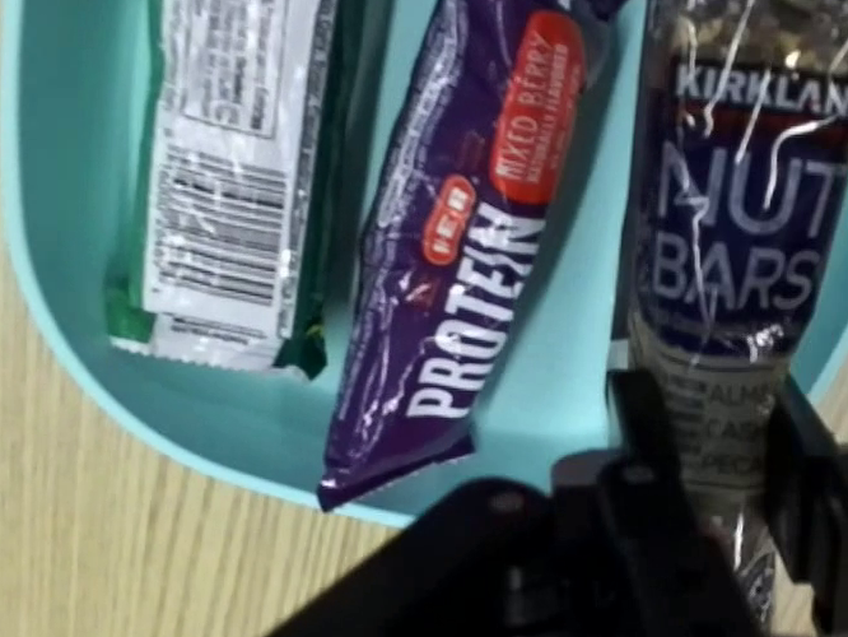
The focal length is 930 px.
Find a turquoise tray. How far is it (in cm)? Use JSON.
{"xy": [544, 394], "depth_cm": 24.8}
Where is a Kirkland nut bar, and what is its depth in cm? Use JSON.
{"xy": [742, 176], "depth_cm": 13.3}
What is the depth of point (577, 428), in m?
0.251
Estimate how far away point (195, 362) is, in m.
0.233
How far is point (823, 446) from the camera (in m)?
0.136
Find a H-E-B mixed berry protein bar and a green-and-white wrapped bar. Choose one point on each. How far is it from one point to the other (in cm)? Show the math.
H-E-B mixed berry protein bar: pixel (476, 203), depth ≈ 18.0 cm
Green-and-white wrapped bar: pixel (232, 138), depth ≈ 18.3 cm
Difference across the image ≈ 5.0 cm
Depth difference = 18.3 - 18.0 = 0.3 cm
Straight-line distance = √(difference across the image² + depth difference²) = √(5.0² + 0.3²) = 5.0 cm
